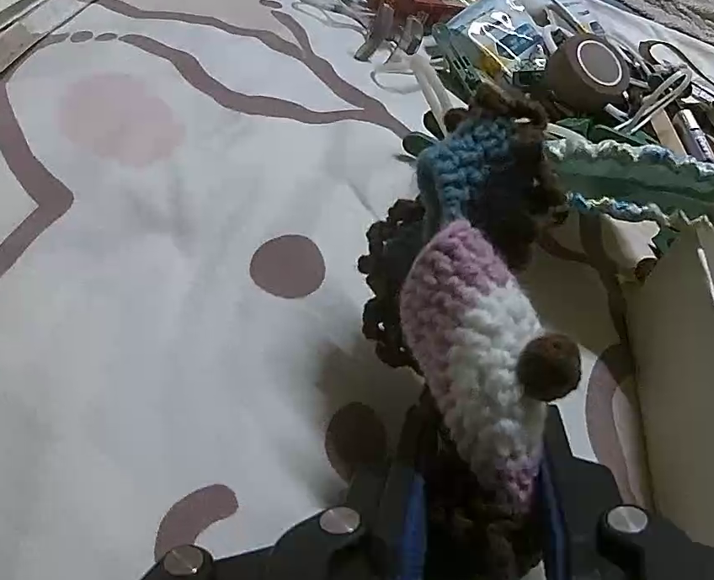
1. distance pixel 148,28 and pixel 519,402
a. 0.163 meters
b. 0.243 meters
b
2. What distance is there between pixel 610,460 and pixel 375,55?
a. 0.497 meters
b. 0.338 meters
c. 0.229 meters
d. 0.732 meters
c
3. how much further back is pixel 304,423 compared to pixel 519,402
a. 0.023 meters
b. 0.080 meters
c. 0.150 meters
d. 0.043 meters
d
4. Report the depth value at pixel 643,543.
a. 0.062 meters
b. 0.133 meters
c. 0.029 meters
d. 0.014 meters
a
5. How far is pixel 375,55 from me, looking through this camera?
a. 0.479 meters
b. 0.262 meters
b
